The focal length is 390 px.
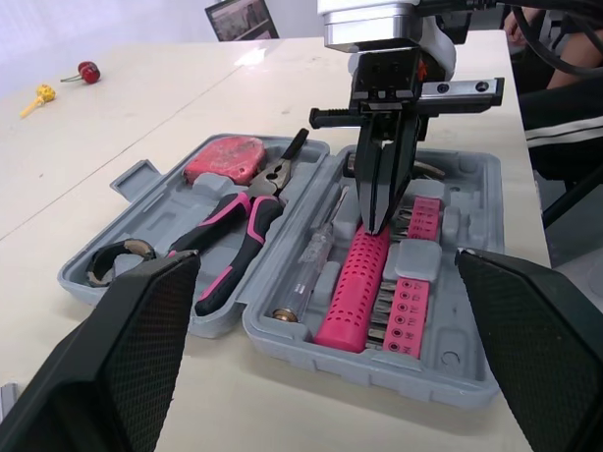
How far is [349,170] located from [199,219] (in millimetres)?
117

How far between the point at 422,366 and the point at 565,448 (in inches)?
3.86

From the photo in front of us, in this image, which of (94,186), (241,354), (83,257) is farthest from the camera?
(94,186)

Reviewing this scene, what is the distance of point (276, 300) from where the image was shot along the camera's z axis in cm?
20.1

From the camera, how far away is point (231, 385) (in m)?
0.18

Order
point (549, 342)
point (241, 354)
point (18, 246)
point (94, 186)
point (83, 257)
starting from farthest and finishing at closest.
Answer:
point (94, 186), point (18, 246), point (83, 257), point (241, 354), point (549, 342)

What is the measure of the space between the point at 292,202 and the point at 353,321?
0.11 metres

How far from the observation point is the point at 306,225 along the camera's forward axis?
24.1cm

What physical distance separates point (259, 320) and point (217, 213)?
100mm

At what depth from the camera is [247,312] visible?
7.53 inches

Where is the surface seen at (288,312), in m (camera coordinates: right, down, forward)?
(-0.007, 0.044, 0.194)

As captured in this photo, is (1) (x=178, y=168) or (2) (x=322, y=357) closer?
(2) (x=322, y=357)

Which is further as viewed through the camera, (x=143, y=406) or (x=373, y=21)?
(x=373, y=21)

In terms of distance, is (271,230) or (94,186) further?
(94,186)

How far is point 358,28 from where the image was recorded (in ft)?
0.56

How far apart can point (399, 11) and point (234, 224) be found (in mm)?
166

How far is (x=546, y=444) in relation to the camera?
6.8 cm

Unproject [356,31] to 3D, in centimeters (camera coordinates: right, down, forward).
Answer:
(2.4, -8.8, 17.3)

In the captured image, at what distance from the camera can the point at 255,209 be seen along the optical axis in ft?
0.86

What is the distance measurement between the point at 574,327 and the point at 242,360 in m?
0.16

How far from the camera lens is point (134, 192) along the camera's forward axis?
0.30 meters

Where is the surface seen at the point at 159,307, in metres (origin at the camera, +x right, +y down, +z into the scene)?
(-0.028, 0.016, 0.074)

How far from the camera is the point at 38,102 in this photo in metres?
0.58
